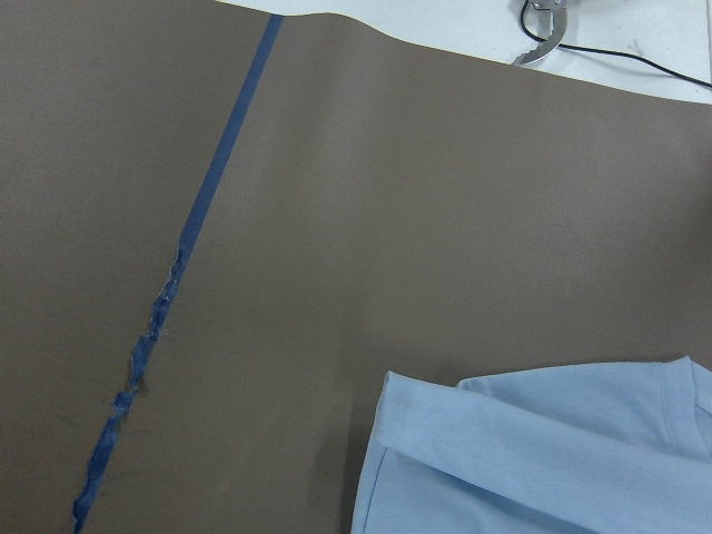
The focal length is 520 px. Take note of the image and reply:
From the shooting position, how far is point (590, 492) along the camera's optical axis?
0.270 m

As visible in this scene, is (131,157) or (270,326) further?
(131,157)

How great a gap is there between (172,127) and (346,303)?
0.168 meters

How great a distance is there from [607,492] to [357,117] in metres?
0.272

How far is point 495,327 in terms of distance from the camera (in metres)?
0.305

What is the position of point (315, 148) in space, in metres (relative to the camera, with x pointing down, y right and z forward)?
(-0.081, -0.027, 0.345)

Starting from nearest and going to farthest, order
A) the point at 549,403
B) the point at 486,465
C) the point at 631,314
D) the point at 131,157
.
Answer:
the point at 486,465, the point at 549,403, the point at 631,314, the point at 131,157

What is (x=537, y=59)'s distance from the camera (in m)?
0.506

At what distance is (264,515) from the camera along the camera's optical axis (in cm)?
26.0

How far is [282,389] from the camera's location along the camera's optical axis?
0.932ft

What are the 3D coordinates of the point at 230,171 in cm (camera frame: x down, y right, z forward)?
(-6.3, -8.1, 33.4)

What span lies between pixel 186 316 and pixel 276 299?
0.052 metres

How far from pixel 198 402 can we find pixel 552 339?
0.204 meters

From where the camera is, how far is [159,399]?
0.279 meters

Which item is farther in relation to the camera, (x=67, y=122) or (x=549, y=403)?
(x=67, y=122)

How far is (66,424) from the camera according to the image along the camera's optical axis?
271 millimetres

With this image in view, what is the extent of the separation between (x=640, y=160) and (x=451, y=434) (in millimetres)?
235

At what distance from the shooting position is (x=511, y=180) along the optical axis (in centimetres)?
34.4

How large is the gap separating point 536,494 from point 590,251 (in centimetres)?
15.1

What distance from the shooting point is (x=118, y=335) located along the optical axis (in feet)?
0.953

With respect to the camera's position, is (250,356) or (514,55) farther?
(514,55)

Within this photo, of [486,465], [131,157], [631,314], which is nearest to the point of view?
[486,465]

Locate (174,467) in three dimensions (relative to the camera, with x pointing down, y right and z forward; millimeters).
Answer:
(102, -94, 266)
